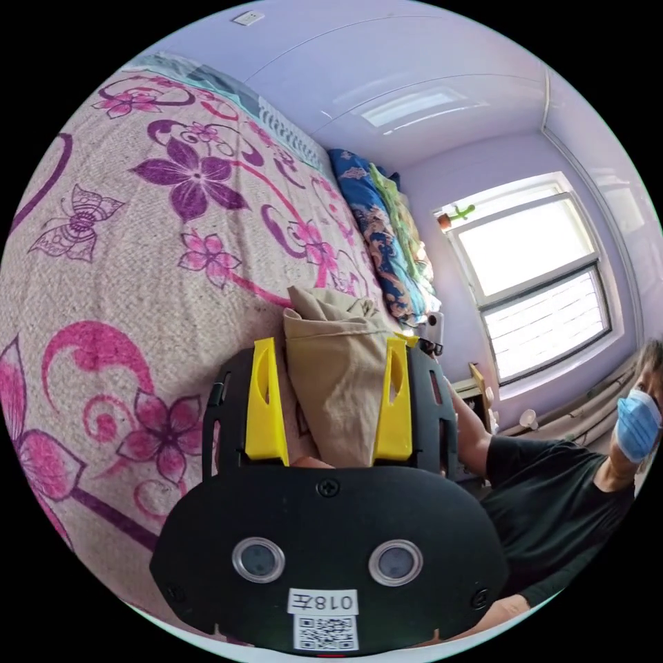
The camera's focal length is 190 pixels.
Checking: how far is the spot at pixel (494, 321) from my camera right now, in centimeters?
121.8cm
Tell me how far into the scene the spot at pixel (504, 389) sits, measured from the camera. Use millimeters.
1171mm
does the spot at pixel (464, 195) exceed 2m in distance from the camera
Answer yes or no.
no
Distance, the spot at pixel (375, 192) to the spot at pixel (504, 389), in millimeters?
1686mm
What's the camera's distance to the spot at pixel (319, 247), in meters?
0.382m
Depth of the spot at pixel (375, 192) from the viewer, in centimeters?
83.7cm
